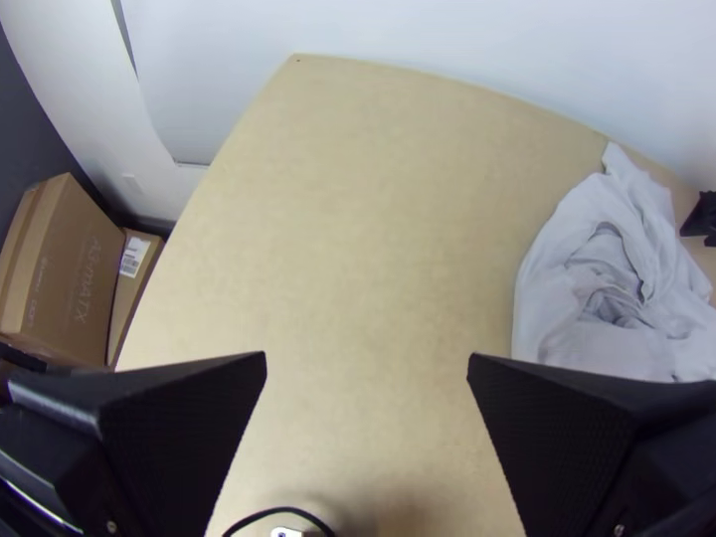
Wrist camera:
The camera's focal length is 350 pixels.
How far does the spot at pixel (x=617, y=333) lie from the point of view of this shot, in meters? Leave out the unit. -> 0.320
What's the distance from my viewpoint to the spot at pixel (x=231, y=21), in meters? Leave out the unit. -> 0.477
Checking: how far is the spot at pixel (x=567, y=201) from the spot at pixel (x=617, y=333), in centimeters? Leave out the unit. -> 19.1
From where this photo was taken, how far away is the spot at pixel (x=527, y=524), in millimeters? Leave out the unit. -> 62
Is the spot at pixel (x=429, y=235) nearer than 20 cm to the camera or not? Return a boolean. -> False
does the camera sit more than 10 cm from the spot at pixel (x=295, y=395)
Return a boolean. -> True
